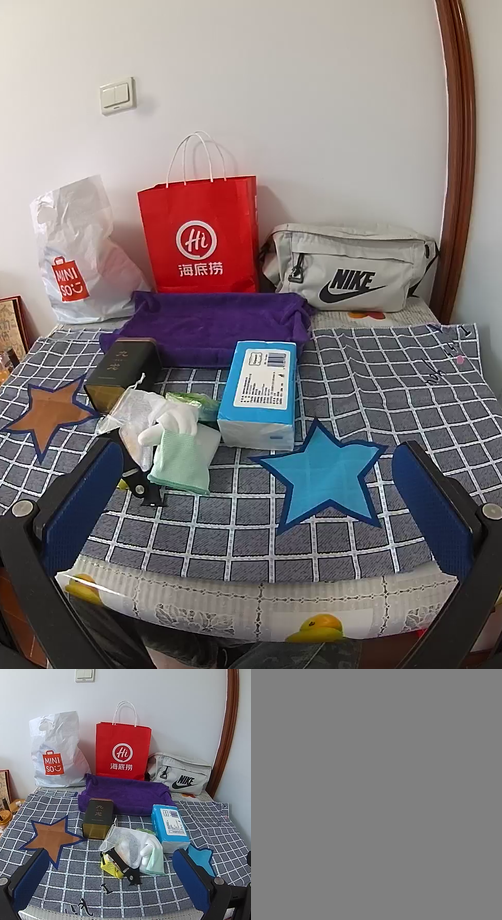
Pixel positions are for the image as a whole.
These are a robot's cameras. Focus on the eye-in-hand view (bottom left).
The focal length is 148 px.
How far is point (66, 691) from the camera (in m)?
0.507
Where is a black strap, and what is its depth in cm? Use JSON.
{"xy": [121, 861], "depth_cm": 32.3}
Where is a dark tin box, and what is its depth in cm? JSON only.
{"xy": [97, 816], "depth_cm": 40.2}
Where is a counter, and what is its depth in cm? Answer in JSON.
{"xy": [161, 902], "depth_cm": 27.1}
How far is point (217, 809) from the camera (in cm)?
58.9
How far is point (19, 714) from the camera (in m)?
0.545
